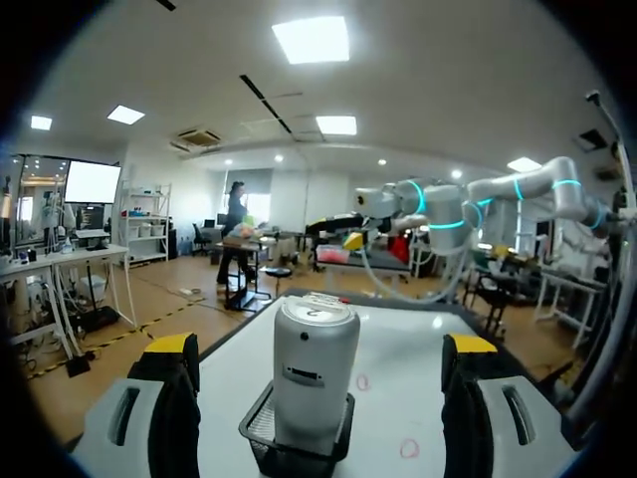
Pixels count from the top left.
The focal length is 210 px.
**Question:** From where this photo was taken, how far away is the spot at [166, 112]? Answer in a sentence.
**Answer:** The distance between the lens and the spot at [166, 112] is 2.03 m.

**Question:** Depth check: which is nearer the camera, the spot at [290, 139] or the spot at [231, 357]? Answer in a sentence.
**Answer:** From the camera's viewpoint, the closer of the spot at [290, 139] and the spot at [231, 357] is the spot at [231, 357].

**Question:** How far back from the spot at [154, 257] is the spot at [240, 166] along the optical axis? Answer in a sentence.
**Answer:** From the viewpoint, the spot at [240, 166] is farther than the spot at [154, 257] by approximately 1.48 m.

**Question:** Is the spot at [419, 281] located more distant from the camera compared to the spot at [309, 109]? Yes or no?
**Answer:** Yes.

